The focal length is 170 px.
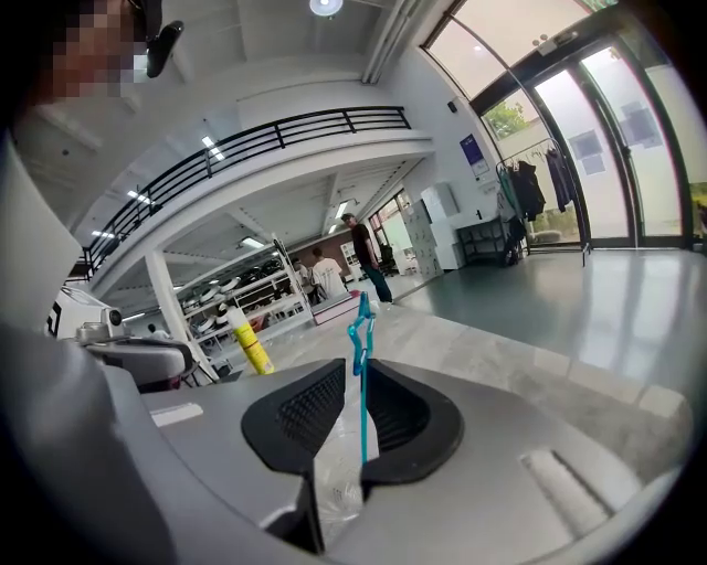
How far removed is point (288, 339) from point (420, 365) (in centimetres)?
62.8

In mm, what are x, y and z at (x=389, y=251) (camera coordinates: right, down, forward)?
(1088, -881, 5328)

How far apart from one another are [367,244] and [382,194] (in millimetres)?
3104

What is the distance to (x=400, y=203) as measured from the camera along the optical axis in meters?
4.66

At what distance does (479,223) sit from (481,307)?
1.64 meters

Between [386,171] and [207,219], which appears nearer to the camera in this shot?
[207,219]

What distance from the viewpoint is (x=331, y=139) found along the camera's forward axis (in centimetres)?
215.6

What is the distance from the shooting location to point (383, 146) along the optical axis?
7.951 feet

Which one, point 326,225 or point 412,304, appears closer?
point 412,304

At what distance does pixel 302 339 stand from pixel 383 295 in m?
2.09

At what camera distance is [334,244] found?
5814 mm

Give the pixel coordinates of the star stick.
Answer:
[363, 408]

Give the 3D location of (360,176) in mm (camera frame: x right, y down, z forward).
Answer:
(105, -2354, 3480)

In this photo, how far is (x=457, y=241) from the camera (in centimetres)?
284.5

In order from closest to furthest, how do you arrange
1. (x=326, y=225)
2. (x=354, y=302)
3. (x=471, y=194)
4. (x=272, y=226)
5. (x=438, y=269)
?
(x=354, y=302), (x=471, y=194), (x=438, y=269), (x=272, y=226), (x=326, y=225)

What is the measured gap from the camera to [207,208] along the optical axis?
6.037 feet

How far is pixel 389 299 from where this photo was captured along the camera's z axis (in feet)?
8.75

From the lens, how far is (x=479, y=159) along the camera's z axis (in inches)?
77.53
